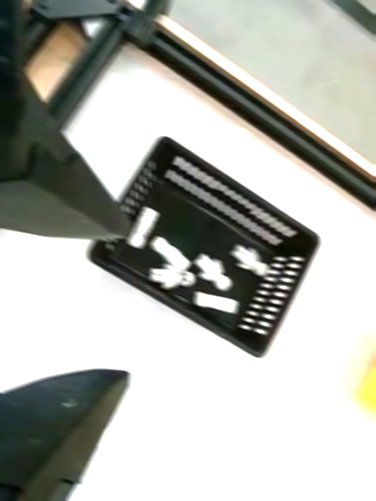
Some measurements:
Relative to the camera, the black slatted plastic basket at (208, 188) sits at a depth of thirty-six centimetres.
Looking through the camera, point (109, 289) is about thirty-six centimetres away.
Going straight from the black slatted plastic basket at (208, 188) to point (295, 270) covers ten centimetres.
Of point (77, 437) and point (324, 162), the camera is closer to point (77, 437).
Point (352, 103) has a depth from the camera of one hundred forty-six centimetres.
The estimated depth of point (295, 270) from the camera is thirty-five centimetres.
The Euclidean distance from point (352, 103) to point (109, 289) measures one hundred thirty-eight centimetres.
